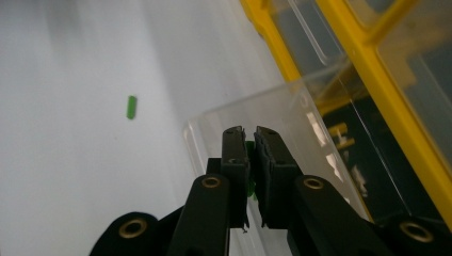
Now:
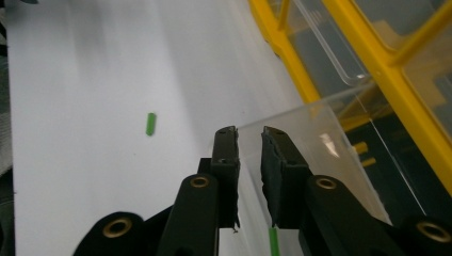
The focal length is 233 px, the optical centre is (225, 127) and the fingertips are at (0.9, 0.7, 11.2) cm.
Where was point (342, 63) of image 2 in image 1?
[320, 42]
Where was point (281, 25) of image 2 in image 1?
[264, 3]
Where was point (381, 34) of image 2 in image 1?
[357, 11]
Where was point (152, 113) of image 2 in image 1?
[133, 96]
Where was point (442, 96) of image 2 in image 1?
[414, 75]
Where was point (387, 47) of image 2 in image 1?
[362, 25]
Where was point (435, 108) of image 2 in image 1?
[406, 88]
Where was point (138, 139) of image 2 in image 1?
[118, 123]
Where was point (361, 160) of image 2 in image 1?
[343, 141]
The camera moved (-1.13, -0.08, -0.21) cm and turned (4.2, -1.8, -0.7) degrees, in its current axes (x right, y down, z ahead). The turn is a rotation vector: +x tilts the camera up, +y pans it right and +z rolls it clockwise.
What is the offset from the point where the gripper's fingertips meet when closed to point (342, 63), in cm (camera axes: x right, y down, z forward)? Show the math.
Match in image 1: (320, 42)
Lens distortion: small
Without the rotation = (320, 42) rotated by (-4.2, 1.8, 0.7) degrees = (327, 61)
Parallax in x = 327 − 342 = -15 px
Pixels from centre = 327 − 225 = 102 px
Depth = (focal length × move right − pixels from centre × move ahead) ÷ parallax = (233 × (-1.13) − 102 × (-0.21)) ÷ (-15) = (-263.29 − (-21.42)) ÷ (-15) = -241.87 ÷ (-15) = 16.1 cm
Right of the camera = (x − centre x) × depth ÷ focal length = (342 − 225) × 16.1 ÷ 233 = 8.1 cm
Down from the camera = (y − centre y) × depth ÷ focal length = (63 − 127) × 16.1 ÷ 233 = -4.4 cm
From the fingertips = (right, down, depth) − fingertips = (8.1, -4.4, 16.1) − (0.9, 0.7, 11.2) = (7.2, -5.1, 4.9) cm
Would closing now pinch that exact spot? no
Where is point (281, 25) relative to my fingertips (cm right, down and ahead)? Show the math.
Match in image 1: (264, 3)
Lens distortion: small
Without the rotation = (264, 3) rotated by (-4.2, 1.8, 0.7) degrees = (271, 24)
Parallax in x = 271 − 281 = -10 px
Pixels from centre = 271 − 225 = 46 px
Depth = (focal length × move right − pixels from centre × move ahead) ÷ parallax = (233 × (-1.13) − 46 × (-0.21)) ÷ (-10) = (-263.29 − (-9.66)) ÷ (-10) = -253.63 ÷ (-10) = 25.4 cm
Right of the camera ≈ 6.2 cm
Down from the camera ≈ -11.3 cm
From the fingertips = (right, down, depth) − fingertips = (6.2, -11.3, 25.4) − (0.9, 0.7, 11.2) = (5.3, -12.0, 14.2) cm
Would closing now pinch that exact spot? no
